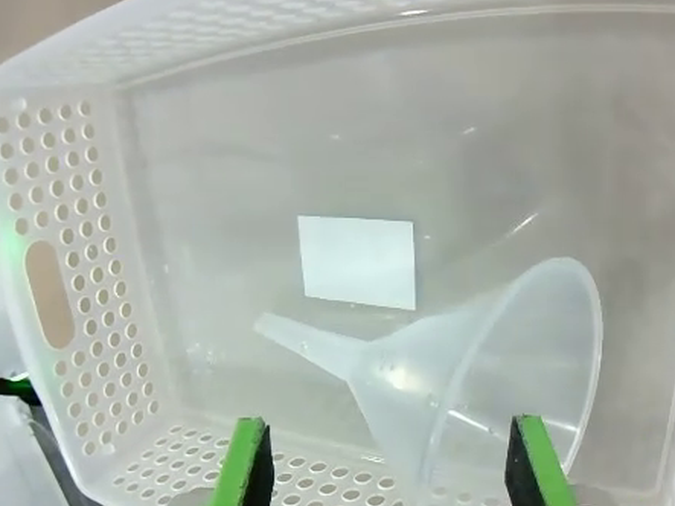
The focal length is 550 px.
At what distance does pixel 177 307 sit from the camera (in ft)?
0.928

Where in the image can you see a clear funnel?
(491,368)

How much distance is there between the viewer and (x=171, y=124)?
0.250 meters

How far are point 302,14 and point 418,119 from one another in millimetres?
55

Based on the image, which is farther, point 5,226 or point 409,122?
point 5,226

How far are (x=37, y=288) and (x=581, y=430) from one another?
0.251 meters

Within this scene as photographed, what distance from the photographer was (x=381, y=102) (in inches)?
7.77

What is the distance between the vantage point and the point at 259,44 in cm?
21.1

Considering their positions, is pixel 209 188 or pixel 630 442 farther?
pixel 209 188

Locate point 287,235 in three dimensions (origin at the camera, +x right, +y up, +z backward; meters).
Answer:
(-0.022, 0.008, -0.235)

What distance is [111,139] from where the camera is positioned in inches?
10.60

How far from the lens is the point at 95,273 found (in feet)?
0.869

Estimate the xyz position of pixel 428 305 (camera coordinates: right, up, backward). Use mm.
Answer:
(36, -20, -212)

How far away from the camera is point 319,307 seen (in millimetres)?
238

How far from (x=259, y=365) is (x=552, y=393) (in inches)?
5.62

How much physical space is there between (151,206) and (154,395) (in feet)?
0.359

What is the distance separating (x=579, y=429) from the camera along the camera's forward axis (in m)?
0.183

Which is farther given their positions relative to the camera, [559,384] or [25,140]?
[25,140]

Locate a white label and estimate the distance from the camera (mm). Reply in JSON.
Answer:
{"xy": [357, 262], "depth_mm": 222}
